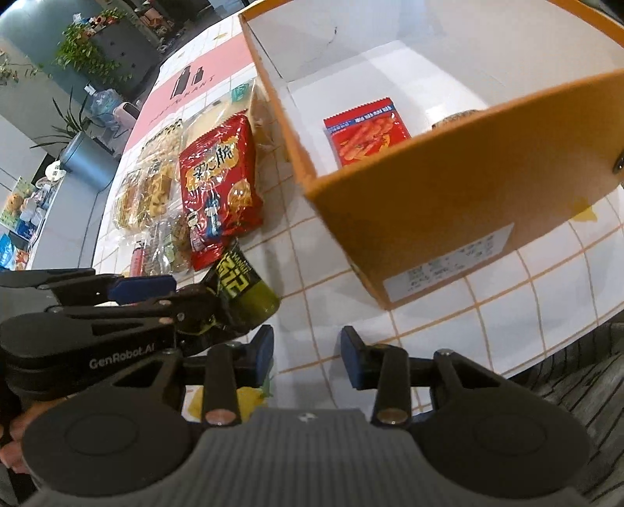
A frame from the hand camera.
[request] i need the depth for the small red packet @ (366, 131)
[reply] I'd say 217 millimeters.
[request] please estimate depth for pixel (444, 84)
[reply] 223 millimeters.
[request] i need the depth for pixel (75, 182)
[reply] Pixel (75, 182) sits about 1387 millimeters away.
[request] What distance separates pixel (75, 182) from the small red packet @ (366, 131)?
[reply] Close to 1981 millimeters.
